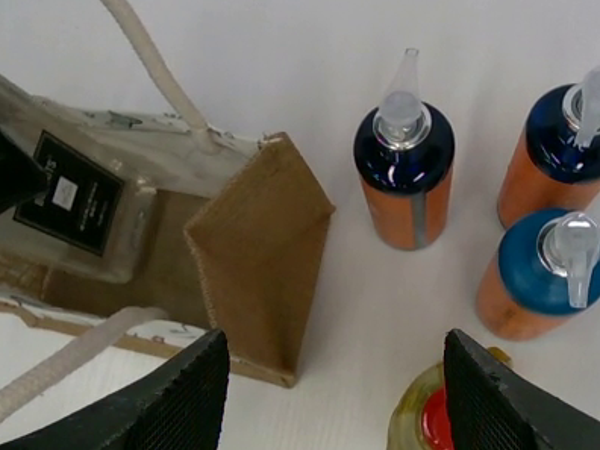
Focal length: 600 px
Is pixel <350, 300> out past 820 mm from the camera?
No.
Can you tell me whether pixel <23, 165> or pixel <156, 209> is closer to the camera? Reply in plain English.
pixel <23, 165>
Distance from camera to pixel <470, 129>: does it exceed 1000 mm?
No.
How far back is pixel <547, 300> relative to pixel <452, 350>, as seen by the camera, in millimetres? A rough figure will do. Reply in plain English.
My estimate is 140 mm.
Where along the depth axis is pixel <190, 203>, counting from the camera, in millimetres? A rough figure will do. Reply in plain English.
Roughly 477 mm.
